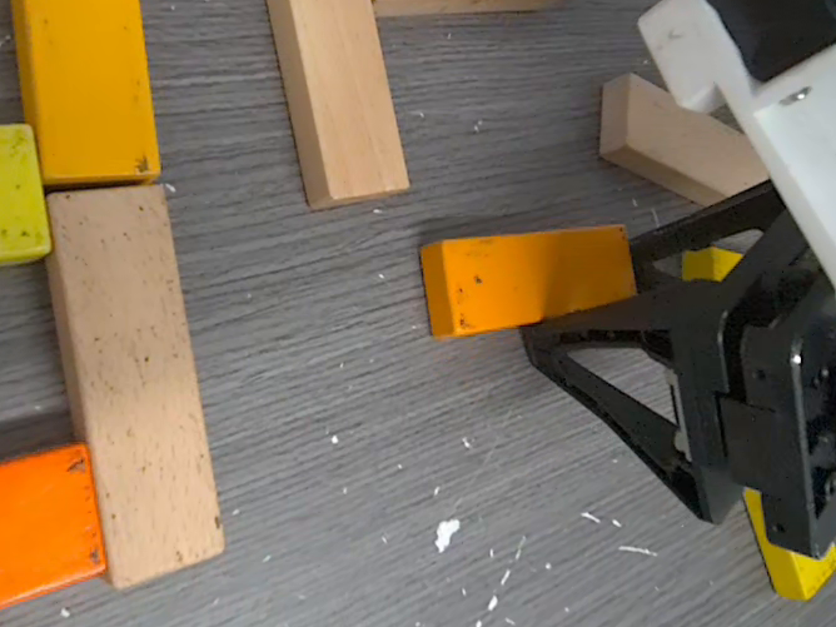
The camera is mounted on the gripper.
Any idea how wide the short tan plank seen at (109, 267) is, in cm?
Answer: 3.1 centimeters
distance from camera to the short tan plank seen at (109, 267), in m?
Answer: 0.206 meters
